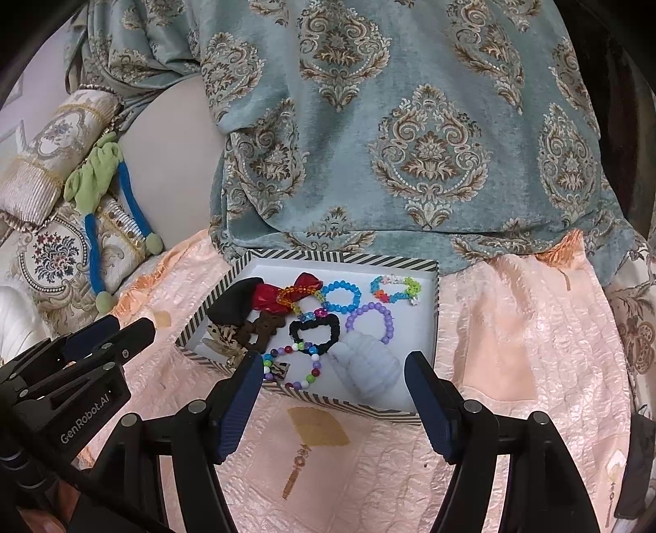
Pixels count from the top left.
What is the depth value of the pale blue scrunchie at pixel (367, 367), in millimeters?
234 millimeters
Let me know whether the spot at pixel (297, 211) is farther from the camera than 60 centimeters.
nope
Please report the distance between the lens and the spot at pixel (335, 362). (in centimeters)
27.6 centimeters
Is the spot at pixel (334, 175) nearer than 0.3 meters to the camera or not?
nope
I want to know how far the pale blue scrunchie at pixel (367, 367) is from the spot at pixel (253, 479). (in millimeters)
163 millimeters
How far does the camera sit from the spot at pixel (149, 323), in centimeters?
13.7 centimeters
